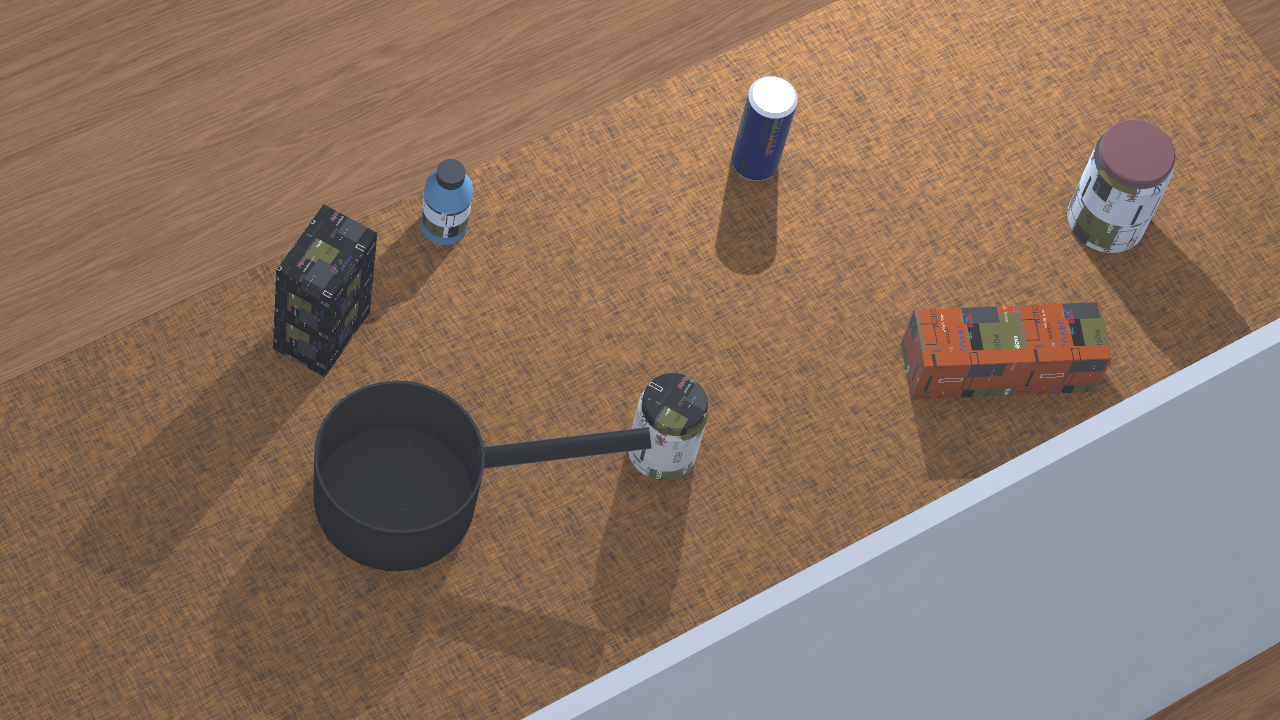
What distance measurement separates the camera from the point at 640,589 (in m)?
3.288

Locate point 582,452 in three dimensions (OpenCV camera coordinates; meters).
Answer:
(-0.057, 0.092, 3.234)

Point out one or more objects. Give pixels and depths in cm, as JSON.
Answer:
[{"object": "box", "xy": [1005, 350], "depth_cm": 338.9}, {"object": "jar", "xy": [670, 426], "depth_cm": 325.3}]

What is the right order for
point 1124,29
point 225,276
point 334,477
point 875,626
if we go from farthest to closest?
point 225,276 > point 1124,29 > point 334,477 > point 875,626

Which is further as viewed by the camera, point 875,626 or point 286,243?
point 286,243

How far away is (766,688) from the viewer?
2.964 meters

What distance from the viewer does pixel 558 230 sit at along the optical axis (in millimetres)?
3481

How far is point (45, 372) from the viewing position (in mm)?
3325

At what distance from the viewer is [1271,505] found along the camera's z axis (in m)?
3.487

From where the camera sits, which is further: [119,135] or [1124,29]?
[119,135]

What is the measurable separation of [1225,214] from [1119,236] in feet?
0.507

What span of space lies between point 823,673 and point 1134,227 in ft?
2.423

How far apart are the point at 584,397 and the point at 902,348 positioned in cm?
34.9

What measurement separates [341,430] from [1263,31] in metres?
1.845

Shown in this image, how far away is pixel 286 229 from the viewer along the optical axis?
425.1 cm

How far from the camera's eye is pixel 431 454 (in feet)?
10.921

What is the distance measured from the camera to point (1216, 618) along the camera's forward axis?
3.804 meters

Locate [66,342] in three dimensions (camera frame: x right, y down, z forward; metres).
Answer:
(-0.732, -0.022, 4.132)
